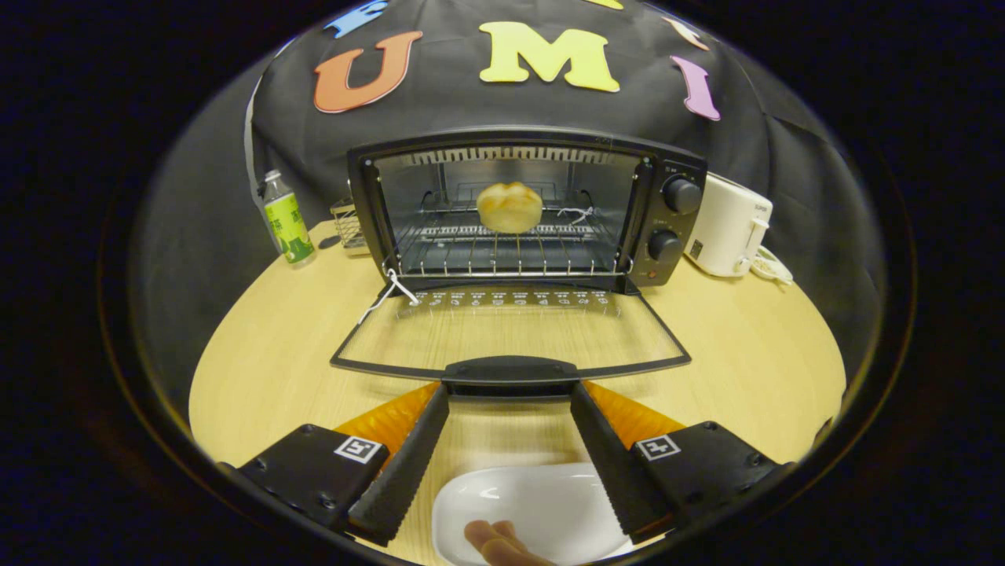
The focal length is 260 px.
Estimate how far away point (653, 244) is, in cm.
21.9
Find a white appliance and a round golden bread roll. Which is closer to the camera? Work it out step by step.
White appliance: at (724, 262), depth ~ 28.0 cm
Round golden bread roll: at (511, 203), depth ~ 22.5 cm
Comparison: 22.5 < 28.0
Closer: round golden bread roll
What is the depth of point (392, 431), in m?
0.086
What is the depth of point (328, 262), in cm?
35.4
